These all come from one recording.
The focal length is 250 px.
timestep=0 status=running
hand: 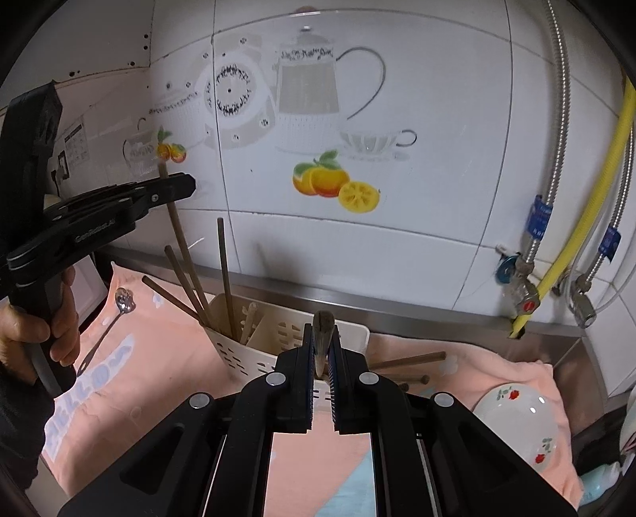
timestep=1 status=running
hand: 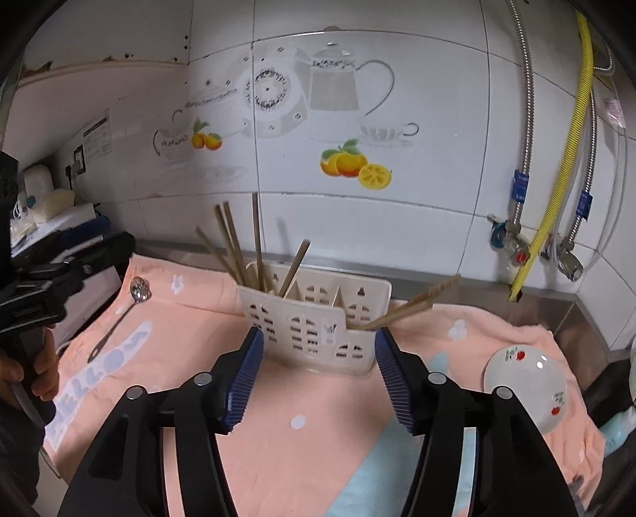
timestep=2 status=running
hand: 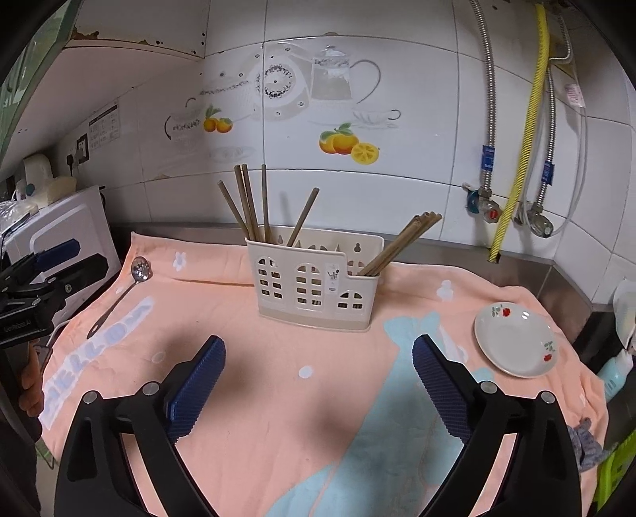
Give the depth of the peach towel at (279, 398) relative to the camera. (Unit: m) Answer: 0.280
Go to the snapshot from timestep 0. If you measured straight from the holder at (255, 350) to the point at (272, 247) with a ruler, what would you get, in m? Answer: 0.150
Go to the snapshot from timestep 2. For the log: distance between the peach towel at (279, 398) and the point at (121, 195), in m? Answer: 0.638
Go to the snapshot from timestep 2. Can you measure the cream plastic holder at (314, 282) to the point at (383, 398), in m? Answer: 0.185
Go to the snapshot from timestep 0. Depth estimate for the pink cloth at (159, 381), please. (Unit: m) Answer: 0.327
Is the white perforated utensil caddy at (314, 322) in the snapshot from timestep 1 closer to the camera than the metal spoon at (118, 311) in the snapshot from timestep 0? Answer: yes
